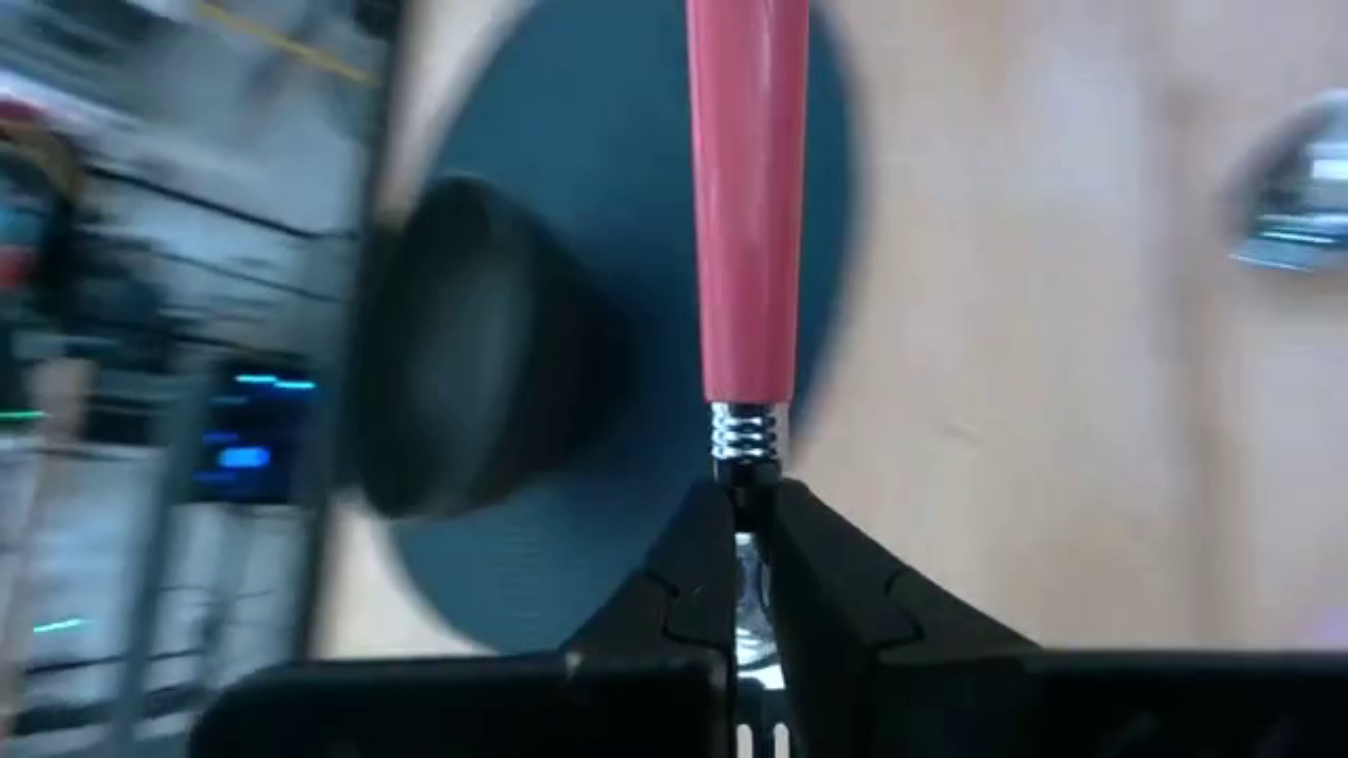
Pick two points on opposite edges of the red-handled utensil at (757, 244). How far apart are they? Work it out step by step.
Actual span ≈ 1.5 cm
Opposite edges: (696, 244), (799, 244)
Span in the image = 799 - 696 = 103 px
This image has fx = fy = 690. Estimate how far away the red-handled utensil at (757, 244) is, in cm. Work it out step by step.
Distance from the camera = focal length · actual span / span in the image = 690 · 1.5 / 103 = 10.0 cm
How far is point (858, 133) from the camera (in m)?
0.237
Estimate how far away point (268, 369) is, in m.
2.375
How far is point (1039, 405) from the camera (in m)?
0.182
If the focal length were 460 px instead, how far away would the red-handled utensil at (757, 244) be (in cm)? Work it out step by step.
Distance from the camera = focal length · actual span / span in the image = 460 · 1.5 / 103 = 6.7 cm
